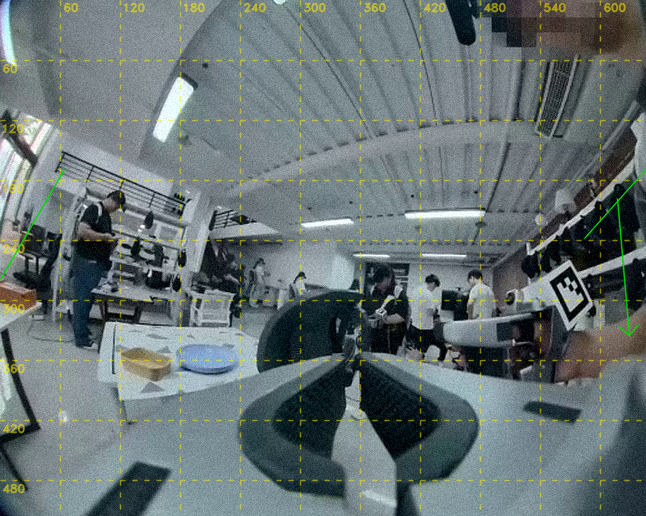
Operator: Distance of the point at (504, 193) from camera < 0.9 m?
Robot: no
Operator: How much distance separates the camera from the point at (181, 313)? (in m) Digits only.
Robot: 3.03
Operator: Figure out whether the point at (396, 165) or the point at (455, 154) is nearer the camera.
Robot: point at (455, 154)
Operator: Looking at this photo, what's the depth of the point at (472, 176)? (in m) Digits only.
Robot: 1.95
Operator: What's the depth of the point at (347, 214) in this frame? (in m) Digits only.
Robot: 4.06
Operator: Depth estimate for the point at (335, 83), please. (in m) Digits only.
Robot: 1.32
